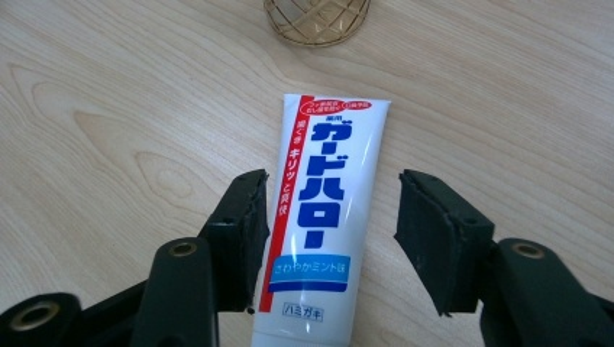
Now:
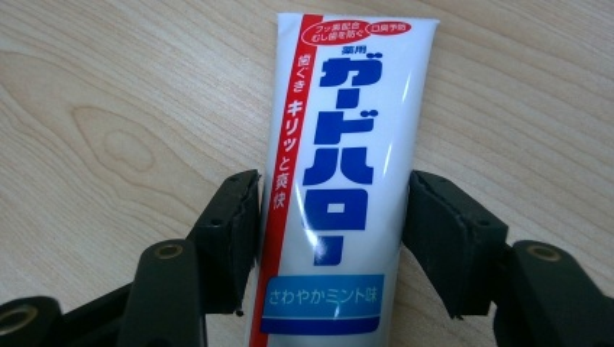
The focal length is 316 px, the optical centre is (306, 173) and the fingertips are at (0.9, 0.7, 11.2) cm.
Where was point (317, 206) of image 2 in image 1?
[307, 213]
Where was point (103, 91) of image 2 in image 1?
[159, 142]
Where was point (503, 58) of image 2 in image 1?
[436, 126]
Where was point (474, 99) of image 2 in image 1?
[418, 152]
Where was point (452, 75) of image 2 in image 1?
[402, 136]
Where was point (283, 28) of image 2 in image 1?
[287, 103]
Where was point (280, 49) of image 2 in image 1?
[285, 117]
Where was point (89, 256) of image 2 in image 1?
[138, 258]
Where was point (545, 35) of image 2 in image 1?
[463, 112]
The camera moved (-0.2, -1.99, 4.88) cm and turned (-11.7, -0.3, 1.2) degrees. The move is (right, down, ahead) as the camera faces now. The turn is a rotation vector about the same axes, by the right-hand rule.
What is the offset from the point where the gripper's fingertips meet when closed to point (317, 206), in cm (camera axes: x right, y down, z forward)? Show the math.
In image 1: (307, 213)
Lens distortion: small
With the camera's turn undone = (307, 213) rotated by (11.7, 0.3, -1.2) degrees = (309, 148)
Parallax in y = 148 - 206 = -58 px
Pixels from centre = 148 - 173 = -25 px
Depth = (focal length * move down - pixels from centre * move ahead) / parallax = (316 * (-1.99) - (-25) * 4.88) / (-58) = (-628.84 - (-122)) / (-58) = -506.84 / (-58) = 8.7 cm
Right of the camera = (x - centre x) * depth / focal length = (317 - 306) * 8.7 / 316 = 0.3 cm
Down from the camera = (y - centre y) * depth / focal length = (206 - 173) * 8.7 / 316 = 0.9 cm
From the fingertips = (right, down, depth) - fingertips = (0.3, 0.9, 8.7) - (0.9, 0.7, 11.2) = (-0.6, 0.2, -2.5) cm
Between the fingers? yes
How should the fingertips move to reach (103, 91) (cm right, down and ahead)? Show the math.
In image 1: (159, 142)
Lens distortion: small
With the camera's turn undone = (159, 142) rotated by (11.7, 0.3, -1.2) degrees = (154, 78)
Parallax in x = 154 - 103 = 51 px
Pixels from centre = 154 - 306 = -152 px
Depth = (focal length * move right - pixels from centre * move ahead) / parallax = (316 * (-0.2) - (-152) * 4.88) / 51 = (-63.2 - (-741.76)) / 51 = 678.56 / 51 = 13.3 cm
Right of the camera = (x - centre x) * depth / focal length = (103 - 306) * 13.3 / 316 = -8.5 cm
Down from the camera = (y - centre y) * depth / focal length = (91 - 173) * 13.3 / 316 = -3.5 cm
From the fingertips = (right, down, depth) - fingertips = (-8.5, -3.5, 13.3) - (0.9, 0.7, 11.2) = (-9.4, -4.2, 2.1) cm
Between the fingers? no
